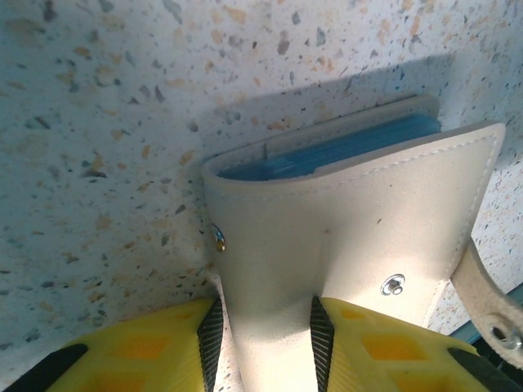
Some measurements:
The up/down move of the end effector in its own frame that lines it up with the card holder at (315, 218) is 3.7 cm up.
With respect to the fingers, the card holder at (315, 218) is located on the right.
